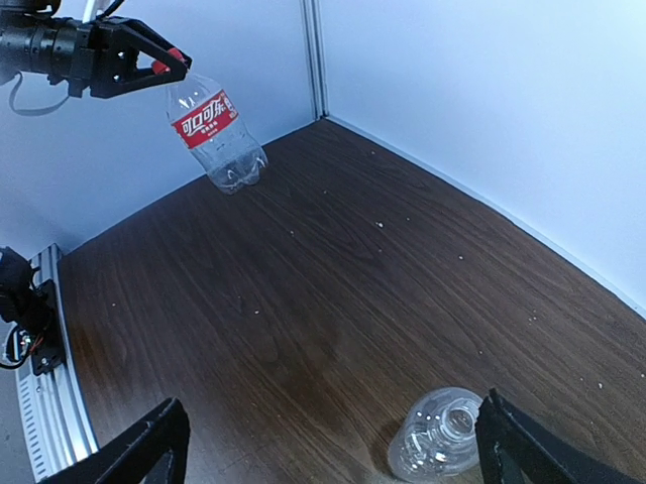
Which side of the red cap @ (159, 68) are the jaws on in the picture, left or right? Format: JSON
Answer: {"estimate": "right"}
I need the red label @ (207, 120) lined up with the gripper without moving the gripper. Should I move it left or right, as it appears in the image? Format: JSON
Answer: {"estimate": "right"}
